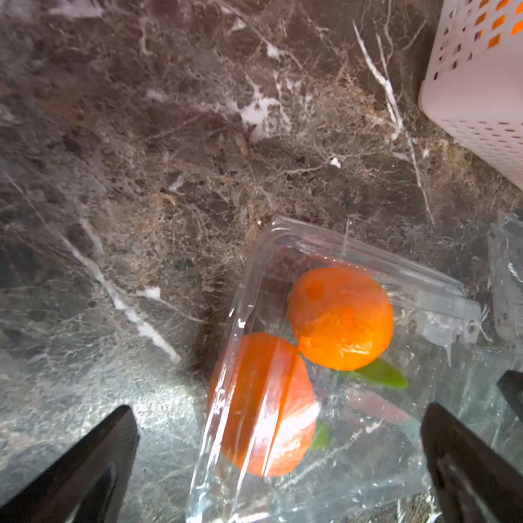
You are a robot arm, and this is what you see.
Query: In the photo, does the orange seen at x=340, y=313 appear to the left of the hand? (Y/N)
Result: N
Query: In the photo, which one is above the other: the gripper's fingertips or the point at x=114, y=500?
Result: The gripper's fingertips
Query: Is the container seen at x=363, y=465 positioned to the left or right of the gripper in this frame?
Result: Right
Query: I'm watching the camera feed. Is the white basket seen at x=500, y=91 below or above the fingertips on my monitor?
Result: Above
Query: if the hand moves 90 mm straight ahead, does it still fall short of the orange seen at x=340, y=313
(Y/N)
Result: N
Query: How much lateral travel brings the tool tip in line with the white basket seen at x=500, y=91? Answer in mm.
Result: 131 mm right
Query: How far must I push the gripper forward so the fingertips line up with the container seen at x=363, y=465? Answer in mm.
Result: Approximately 95 mm
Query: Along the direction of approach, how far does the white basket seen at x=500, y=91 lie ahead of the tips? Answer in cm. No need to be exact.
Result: Approximately 13 cm
